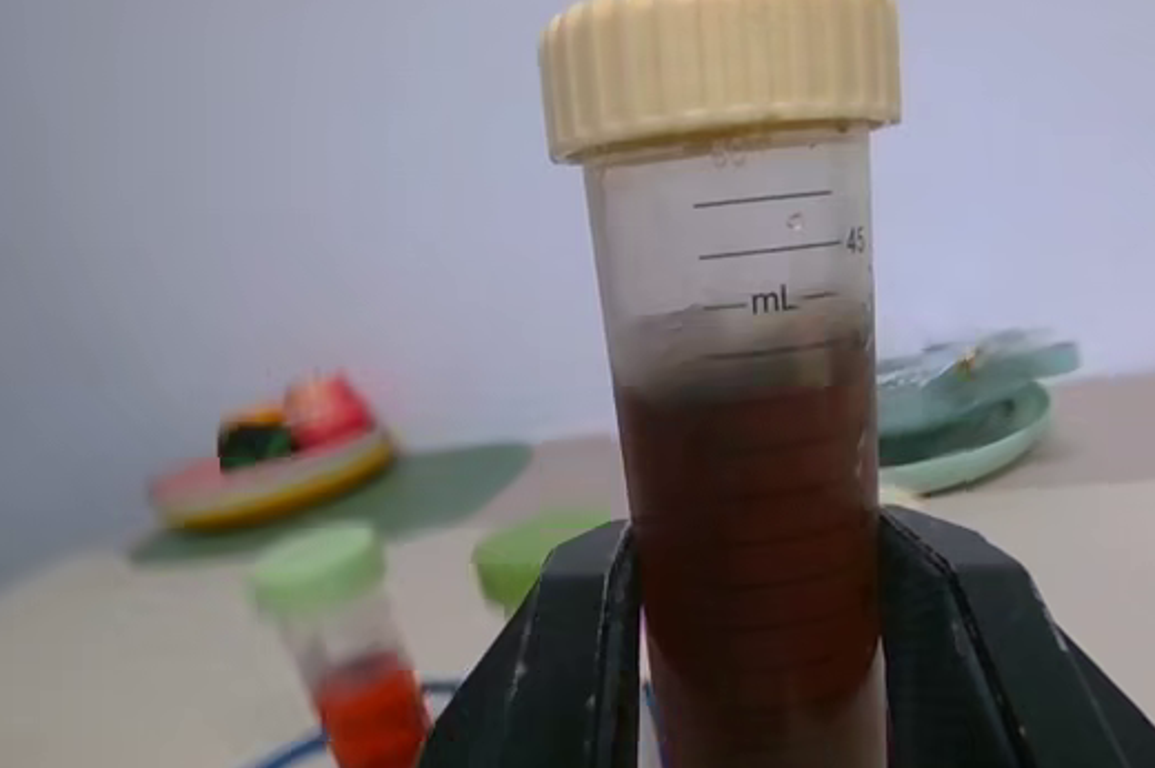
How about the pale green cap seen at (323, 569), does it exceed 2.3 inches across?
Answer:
Nope.
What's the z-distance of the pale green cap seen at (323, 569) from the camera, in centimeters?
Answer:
Approximately 22.9 centimeters.
